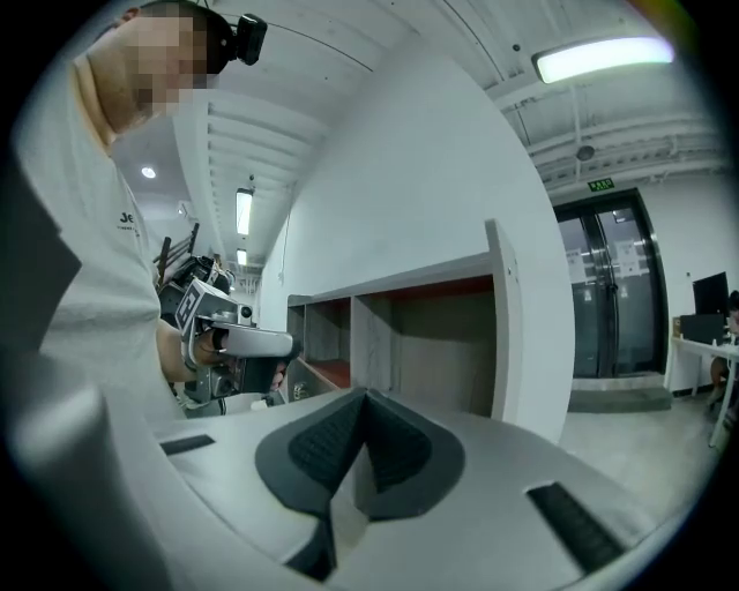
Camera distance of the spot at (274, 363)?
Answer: The spot at (274, 363) appears at a camera distance of 184 millimetres.
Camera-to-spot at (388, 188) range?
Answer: The camera's distance to the spot at (388, 188) comes out to 490 millimetres.
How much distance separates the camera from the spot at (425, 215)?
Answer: The estimated depth of the spot at (425, 215) from the camera is 378 millimetres.
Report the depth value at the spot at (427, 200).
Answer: The spot at (427, 200) lies at roughly 374 millimetres from the camera.
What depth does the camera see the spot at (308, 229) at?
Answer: The z-distance from the camera to the spot at (308, 229) is 1105 millimetres.
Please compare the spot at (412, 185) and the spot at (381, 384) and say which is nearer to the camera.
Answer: Comparing the spot at (412, 185) with the spot at (381, 384), the nearer to the camera is the spot at (381, 384).
